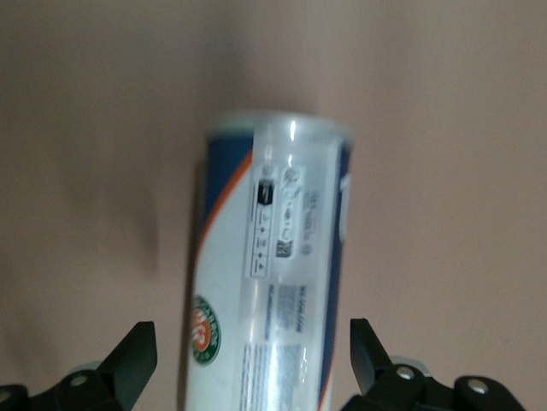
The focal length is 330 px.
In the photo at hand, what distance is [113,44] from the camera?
0.621 ft

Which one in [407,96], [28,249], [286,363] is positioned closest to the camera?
[286,363]

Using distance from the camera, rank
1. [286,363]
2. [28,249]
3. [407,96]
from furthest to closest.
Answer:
1. [407,96]
2. [28,249]
3. [286,363]

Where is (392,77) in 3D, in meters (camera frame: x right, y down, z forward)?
(0.078, -0.086, 0.218)

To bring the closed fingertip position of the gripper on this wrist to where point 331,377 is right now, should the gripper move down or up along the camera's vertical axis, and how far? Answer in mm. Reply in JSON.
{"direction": "down", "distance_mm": 23}

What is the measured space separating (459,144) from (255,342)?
191 mm

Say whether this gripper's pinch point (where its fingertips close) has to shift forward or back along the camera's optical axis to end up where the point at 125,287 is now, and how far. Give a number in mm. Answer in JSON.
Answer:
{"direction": "forward", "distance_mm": 29}

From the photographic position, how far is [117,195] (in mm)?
191

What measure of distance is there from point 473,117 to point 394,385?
201 millimetres

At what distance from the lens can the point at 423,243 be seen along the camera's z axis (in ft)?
0.735

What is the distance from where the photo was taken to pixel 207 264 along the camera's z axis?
0.147 meters

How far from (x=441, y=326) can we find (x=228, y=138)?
195 mm

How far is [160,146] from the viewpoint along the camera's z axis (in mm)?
195

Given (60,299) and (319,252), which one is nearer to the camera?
(319,252)

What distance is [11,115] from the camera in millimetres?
181

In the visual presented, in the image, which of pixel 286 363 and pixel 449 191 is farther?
pixel 449 191

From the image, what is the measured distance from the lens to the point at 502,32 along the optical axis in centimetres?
23.1

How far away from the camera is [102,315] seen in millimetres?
191

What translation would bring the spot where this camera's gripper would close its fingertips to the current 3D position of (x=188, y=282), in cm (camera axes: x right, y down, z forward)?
(-4.2, -1.4, 3.5)

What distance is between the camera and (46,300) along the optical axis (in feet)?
0.611

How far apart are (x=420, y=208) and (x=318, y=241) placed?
0.111 m

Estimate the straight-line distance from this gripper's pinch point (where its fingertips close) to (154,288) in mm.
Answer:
70

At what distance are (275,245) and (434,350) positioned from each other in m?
0.163

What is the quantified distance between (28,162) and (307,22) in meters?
0.184

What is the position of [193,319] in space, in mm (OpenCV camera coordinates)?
(-38, 52, 152)

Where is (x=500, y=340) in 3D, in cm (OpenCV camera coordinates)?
(16.2, 9.6, 23.6)

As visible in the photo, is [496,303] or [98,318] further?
[496,303]
